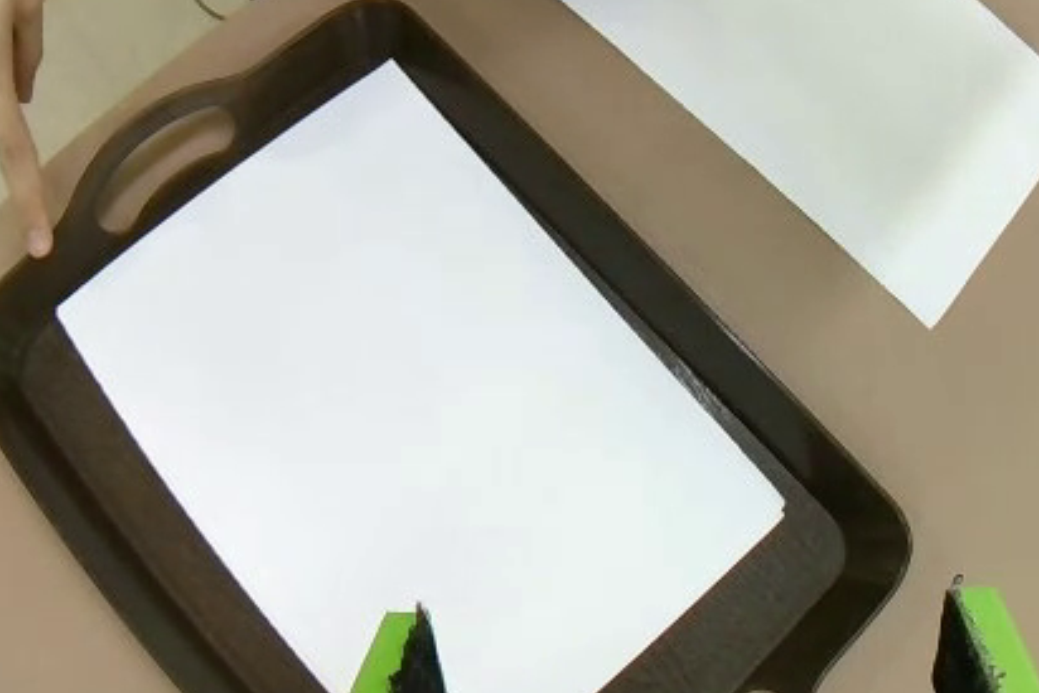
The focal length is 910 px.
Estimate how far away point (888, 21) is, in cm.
51.7
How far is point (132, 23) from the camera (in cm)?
134.0
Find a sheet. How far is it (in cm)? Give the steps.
Position in the image: (354, 356)
Opposite edges: (239, 578), (580, 275)
Size in pixels = √((580 - 239)² + (578 - 275)²) = 456 px
Real size ≈ 21.3 cm
Depth = focal length · real size / size in pixels = 910 · 21.3 / 456 = 42.5 cm
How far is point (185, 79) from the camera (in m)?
0.415
